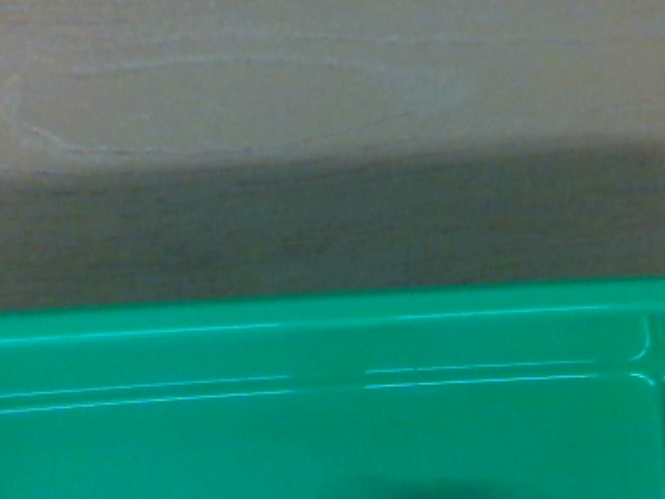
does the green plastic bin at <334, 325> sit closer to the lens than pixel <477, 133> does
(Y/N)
Y.
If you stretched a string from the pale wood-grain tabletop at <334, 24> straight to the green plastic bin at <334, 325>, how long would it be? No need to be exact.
19 cm.
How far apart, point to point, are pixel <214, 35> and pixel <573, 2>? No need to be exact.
17 cm.
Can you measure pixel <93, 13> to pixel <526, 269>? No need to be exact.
23 cm.
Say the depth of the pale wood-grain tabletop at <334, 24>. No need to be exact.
51 cm.
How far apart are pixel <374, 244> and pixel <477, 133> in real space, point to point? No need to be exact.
7 cm.
